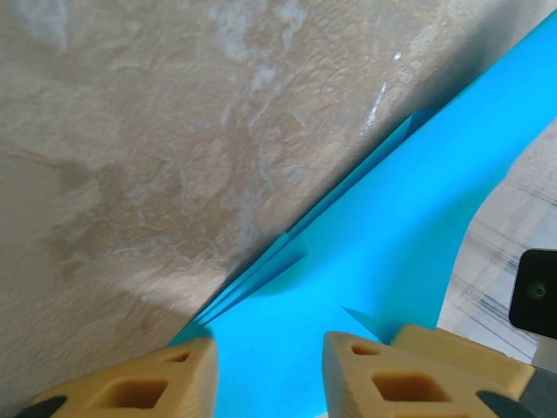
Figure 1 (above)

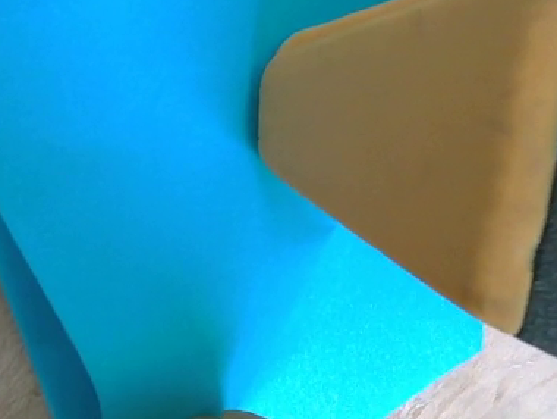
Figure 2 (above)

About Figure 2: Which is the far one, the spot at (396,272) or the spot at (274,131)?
spot at (396,272)

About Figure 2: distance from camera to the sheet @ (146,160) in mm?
71

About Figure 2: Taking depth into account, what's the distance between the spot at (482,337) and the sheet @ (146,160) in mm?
109

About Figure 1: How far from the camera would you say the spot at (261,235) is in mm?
85

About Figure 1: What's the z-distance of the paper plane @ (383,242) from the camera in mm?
117

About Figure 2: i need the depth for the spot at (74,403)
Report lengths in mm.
74

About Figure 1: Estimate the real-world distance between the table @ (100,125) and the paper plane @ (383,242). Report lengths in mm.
91

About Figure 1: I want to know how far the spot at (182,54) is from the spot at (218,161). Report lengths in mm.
19

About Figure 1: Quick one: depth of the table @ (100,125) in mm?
47

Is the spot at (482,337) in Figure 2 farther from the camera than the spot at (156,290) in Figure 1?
Yes.

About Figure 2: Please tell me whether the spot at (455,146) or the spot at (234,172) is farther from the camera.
spot at (234,172)

